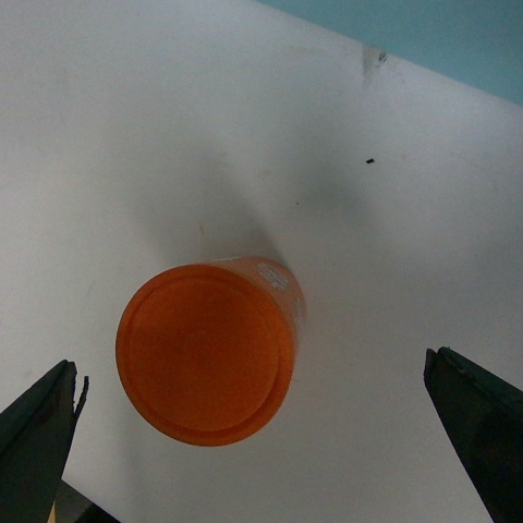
[request] How long is a straight line from the fingertips to the orange cylinder? (in millimeters) Leave out the unit.
[reply] 9
